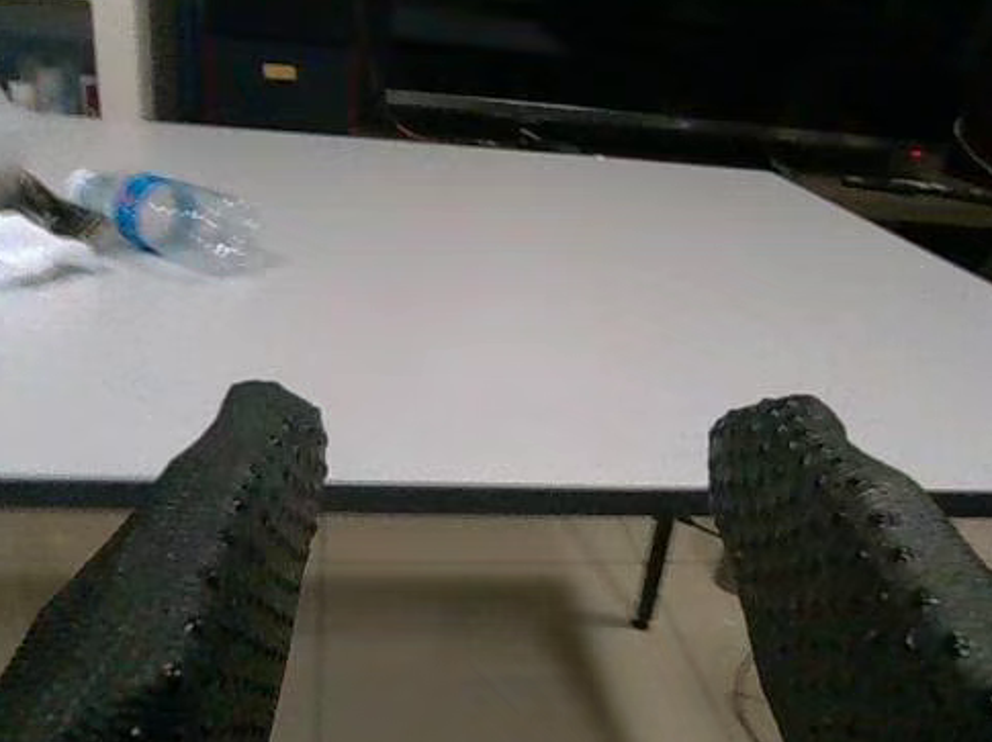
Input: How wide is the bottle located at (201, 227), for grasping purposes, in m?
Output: 0.051 m
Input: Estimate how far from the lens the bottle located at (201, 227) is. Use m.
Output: 0.532 m
